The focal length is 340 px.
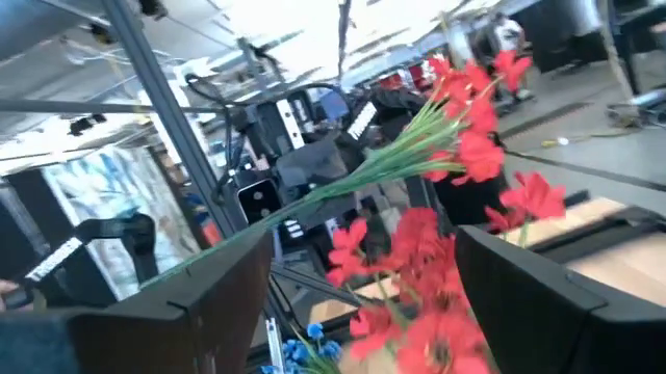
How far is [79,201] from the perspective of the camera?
241.2 centimetres

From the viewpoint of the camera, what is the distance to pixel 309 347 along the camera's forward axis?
0.670 m

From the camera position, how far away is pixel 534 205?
0.232m

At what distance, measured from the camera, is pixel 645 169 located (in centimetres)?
248.0

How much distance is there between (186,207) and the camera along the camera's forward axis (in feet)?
11.004

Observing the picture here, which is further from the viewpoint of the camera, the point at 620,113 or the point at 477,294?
the point at 620,113

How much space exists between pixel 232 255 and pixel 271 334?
0.692 meters

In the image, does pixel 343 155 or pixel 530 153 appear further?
pixel 530 153

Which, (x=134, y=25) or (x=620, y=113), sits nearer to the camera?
(x=134, y=25)

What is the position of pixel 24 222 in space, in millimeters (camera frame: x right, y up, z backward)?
(-1849, -230, -2004)

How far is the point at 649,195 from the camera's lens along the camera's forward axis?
85.72 inches

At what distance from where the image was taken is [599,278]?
0.567 metres

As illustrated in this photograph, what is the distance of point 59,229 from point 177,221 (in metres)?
1.044

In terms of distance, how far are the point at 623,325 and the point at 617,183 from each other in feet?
10.497

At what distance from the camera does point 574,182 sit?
2775 mm

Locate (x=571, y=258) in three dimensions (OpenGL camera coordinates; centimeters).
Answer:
(45.5, -13.9, -63.1)

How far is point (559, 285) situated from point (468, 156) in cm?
21.2
